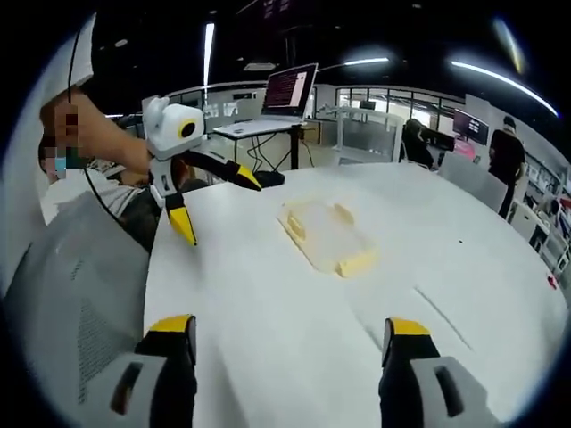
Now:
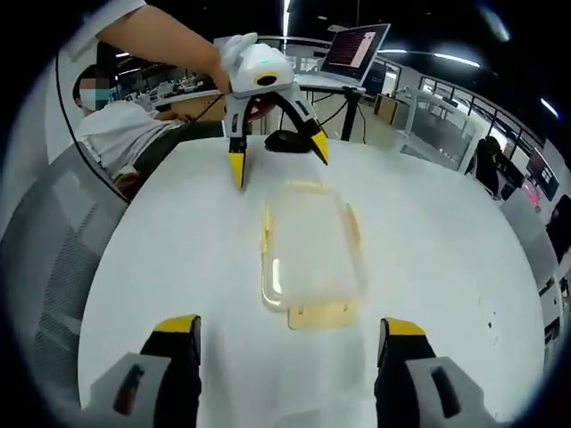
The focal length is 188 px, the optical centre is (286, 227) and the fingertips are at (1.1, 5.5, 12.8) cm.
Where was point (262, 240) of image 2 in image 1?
[293, 237]
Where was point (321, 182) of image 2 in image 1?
[304, 198]
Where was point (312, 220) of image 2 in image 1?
[316, 220]
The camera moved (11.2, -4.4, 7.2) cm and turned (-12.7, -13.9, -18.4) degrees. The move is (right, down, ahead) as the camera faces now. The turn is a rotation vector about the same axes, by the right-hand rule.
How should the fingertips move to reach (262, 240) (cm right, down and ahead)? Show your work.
Match in image 1: (293, 237)
Lens distortion: small
Without the rotation = (293, 237) rotated by (12.7, 13.9, 18.4) degrees = (343, 205)
Shift in x = 343 - 262 = 81 px
Pixels from centre = 343 - 286 = 57 px
Depth = (focal length * move right - pixels from centre * move ahead) / shift = (188 * 11.2 - 57 * 7.2) / 81 = (2105.6 - 410.4) / 81 = 1695.2 / 81 = 20.9 cm
Right of the camera = (x - centre x) * depth / focal length = (262 - 286) * 20.9 / 188 = -2.7 cm
Down from the camera = (y - centre y) * depth / focal length = (240 - 227) * 20.9 / 188 = 1.4 cm
Offset = (right, down, depth) - fingertips = (-2.7, 1.4, 20.9) - (1.1, 5.5, 12.8) = (-3.8, -4.1, 8.1) cm
Between the fingers? no
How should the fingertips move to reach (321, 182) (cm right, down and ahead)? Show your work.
Match in image 1: (304, 198)
Lens distortion: small
Without the rotation = (304, 198) rotated by (12.7, 13.9, 18.4) degrees = (371, 166)
Shift in x = 371 - 321 = 50 px
Pixels from centre = 371 - 286 = 85 px
Depth = (focal length * move right - pixels from centre * move ahead) / shift = (188 * 11.2 - 85 * 7.2) / 50 = (2105.6 - 612) / 50 = 1493.6 / 50 = 29.9 cm
Right of the camera ~ 5.8 cm
Down from the camera ~ -7.5 cm
Offset = (right, down, depth) - fingertips = (5.8, -7.5, 29.9) - (1.1, 5.5, 12.8) = (4.7, -13.0, 17.1) cm
Between the fingers? no
